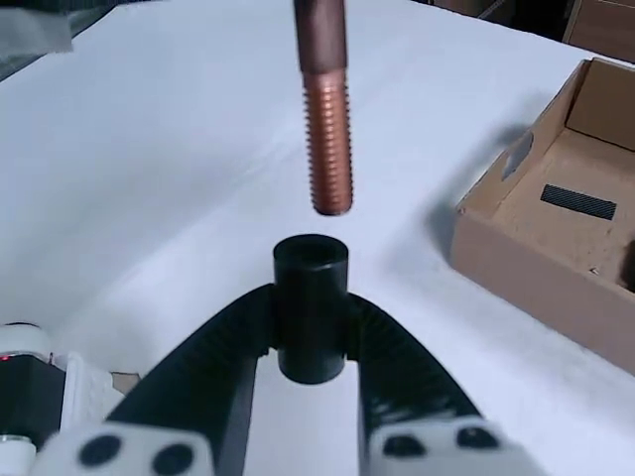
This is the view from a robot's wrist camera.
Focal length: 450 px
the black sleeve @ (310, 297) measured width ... 2.3cm.
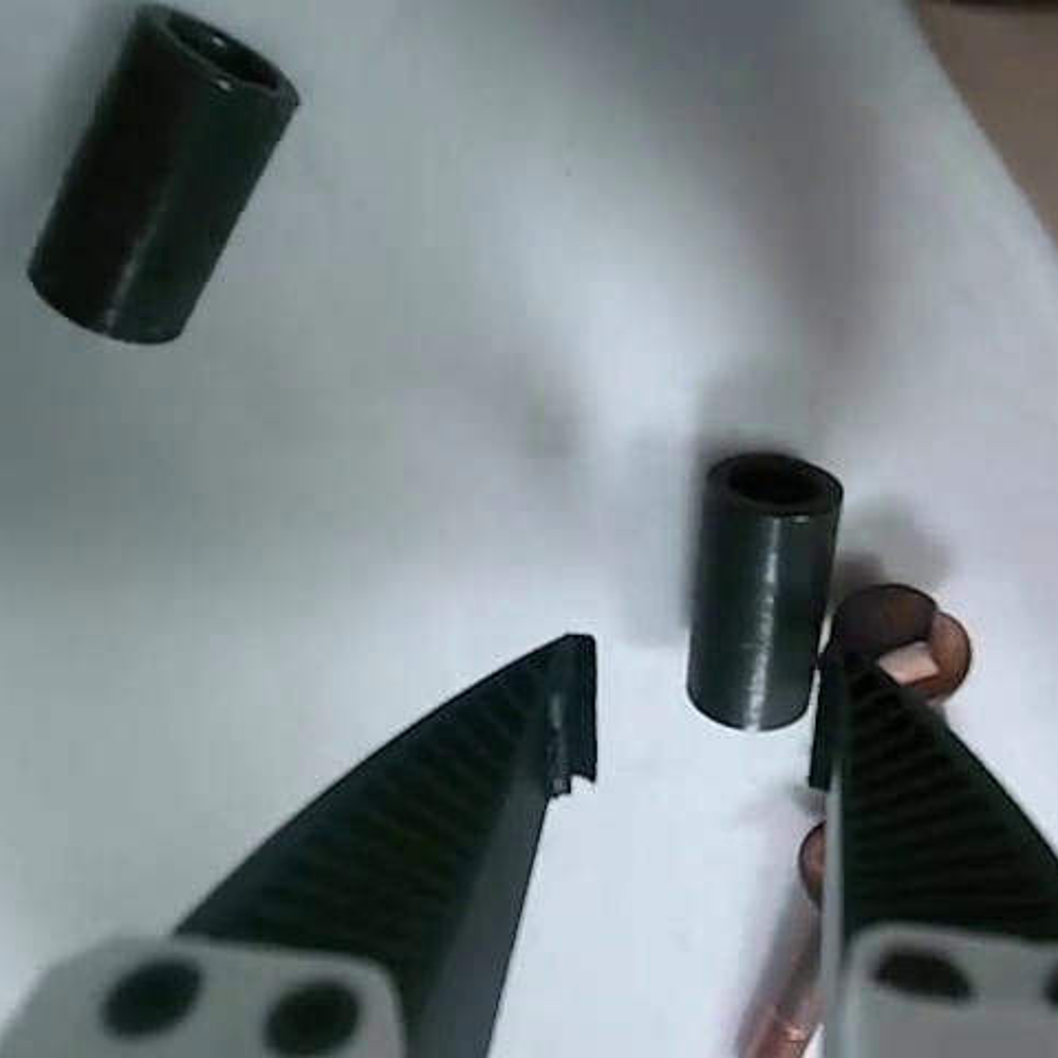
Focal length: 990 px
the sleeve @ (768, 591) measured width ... 1.7cm.
